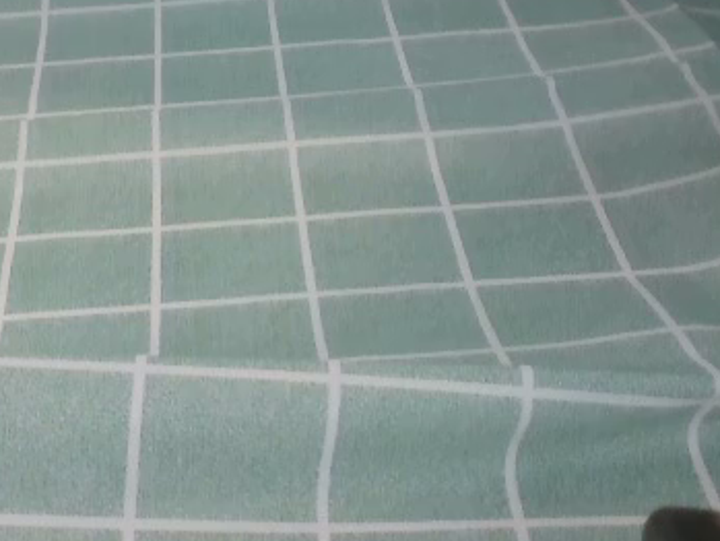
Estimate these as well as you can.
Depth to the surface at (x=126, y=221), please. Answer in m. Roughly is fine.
Around 0.42 m

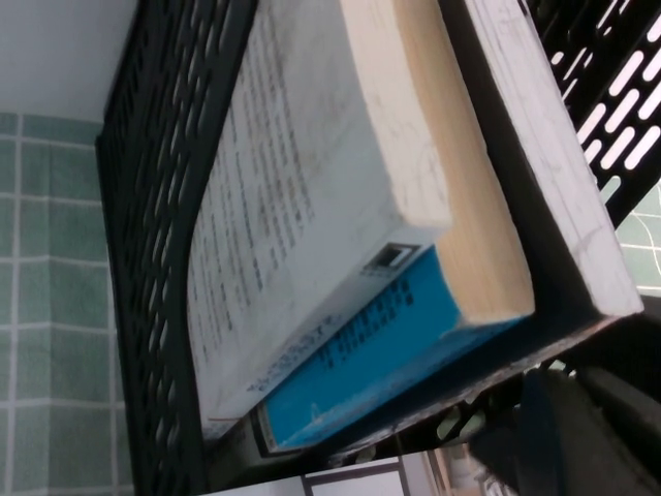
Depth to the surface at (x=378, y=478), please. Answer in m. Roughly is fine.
Around 0.25 m

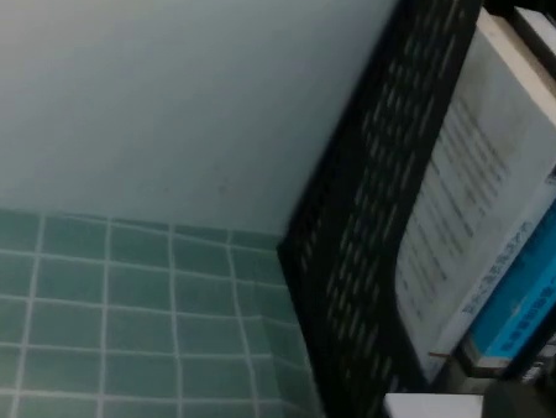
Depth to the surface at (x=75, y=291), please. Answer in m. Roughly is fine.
Around 0.53 m

